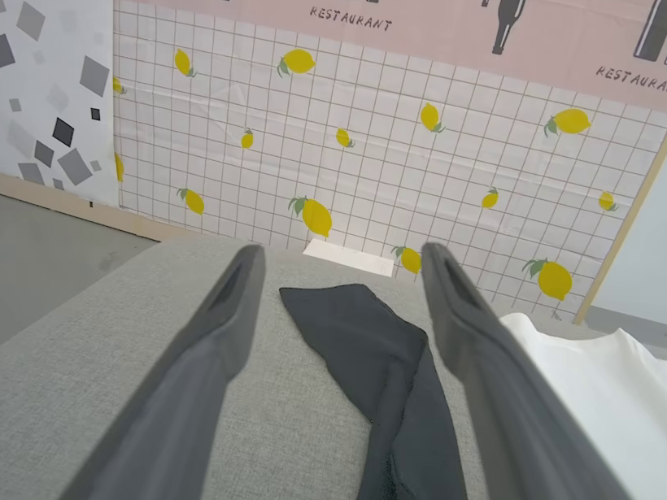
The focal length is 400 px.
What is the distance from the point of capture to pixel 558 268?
948 mm

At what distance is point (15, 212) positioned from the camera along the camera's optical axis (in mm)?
1207

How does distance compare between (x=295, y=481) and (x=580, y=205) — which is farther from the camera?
(x=580, y=205)

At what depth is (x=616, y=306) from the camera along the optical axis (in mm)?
1145

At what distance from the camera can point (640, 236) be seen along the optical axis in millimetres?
1051

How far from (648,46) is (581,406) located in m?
0.769

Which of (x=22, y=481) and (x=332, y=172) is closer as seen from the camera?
(x=22, y=481)

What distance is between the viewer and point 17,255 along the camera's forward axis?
103.4 cm

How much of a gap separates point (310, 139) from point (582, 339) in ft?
2.279

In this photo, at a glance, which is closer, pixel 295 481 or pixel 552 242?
pixel 295 481

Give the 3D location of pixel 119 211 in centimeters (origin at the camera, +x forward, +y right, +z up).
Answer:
(115.7, -63.3, 11.4)

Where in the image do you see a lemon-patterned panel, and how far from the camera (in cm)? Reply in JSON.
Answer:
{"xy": [377, 146], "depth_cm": 92.0}

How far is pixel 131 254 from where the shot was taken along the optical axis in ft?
3.637

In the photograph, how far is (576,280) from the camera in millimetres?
949

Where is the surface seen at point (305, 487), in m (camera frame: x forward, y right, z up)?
(0.247, -0.017, -0.144)

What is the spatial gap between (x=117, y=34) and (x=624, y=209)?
1242 millimetres

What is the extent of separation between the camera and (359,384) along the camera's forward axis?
32.1 cm

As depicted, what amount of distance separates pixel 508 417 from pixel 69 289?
111.2 cm
